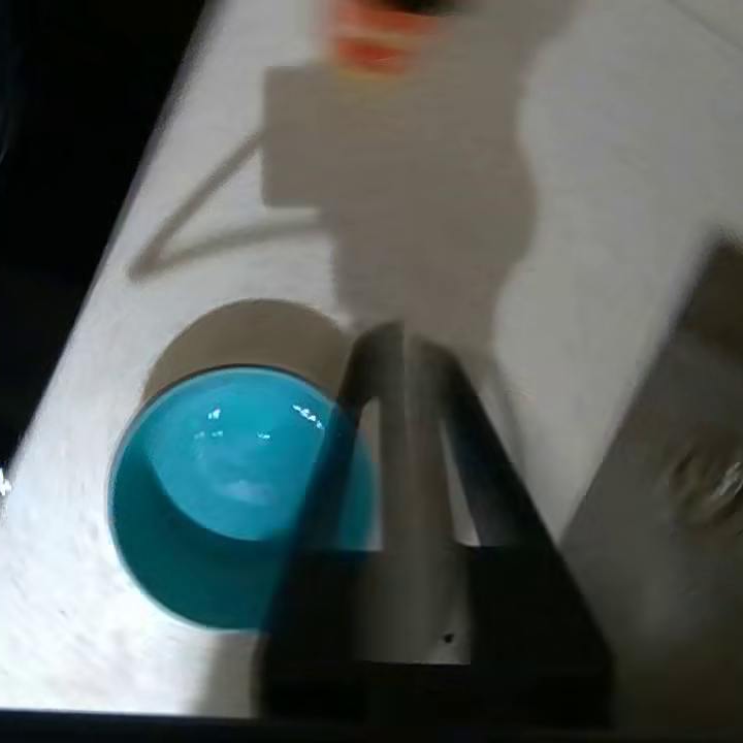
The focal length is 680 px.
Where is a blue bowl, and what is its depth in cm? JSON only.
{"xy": [217, 455], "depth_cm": 33.1}
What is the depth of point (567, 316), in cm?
36.8
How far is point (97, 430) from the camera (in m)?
0.339
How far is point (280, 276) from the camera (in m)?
0.342
